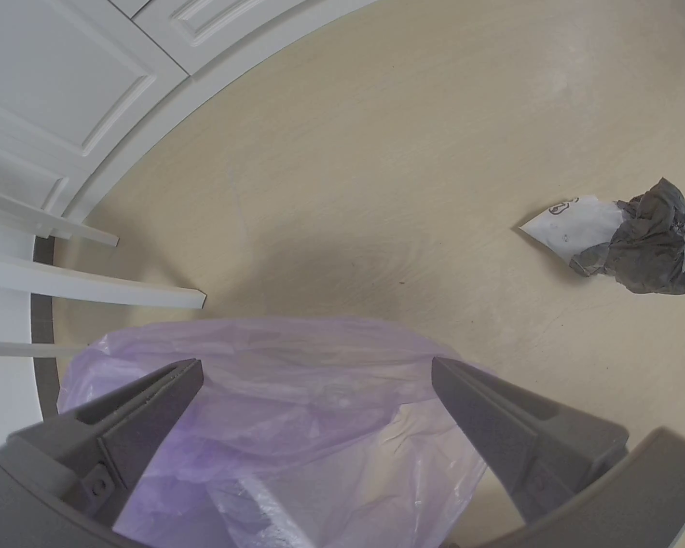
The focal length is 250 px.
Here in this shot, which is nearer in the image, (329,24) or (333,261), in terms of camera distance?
(333,261)

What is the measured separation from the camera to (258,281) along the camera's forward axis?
0.358 m

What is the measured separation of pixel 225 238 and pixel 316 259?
0.555ft

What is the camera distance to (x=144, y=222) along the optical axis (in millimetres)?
457

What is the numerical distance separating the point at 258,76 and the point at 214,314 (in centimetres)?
49.7

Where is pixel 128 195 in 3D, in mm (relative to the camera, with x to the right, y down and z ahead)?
(-561, -192, 495)

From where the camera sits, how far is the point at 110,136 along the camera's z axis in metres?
0.389

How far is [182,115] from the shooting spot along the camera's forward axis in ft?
1.514

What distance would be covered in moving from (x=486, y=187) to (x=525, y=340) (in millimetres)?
190

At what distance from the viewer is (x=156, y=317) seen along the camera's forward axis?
0.408 m

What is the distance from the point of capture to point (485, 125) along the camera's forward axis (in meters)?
0.294

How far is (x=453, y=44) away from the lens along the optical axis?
12.37 inches

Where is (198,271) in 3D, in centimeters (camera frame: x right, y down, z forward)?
(-24.7, 0.0, 39.2)

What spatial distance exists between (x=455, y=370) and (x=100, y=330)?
0.764 meters

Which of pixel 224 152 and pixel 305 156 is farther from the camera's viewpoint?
pixel 224 152

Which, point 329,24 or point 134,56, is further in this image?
point 329,24

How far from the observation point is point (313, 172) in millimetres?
355

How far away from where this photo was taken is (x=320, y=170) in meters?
0.353

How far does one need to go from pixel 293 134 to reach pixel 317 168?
0.290 ft

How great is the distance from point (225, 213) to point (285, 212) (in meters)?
0.119

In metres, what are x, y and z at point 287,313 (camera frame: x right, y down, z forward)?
(-0.074, 0.056, 0.341)
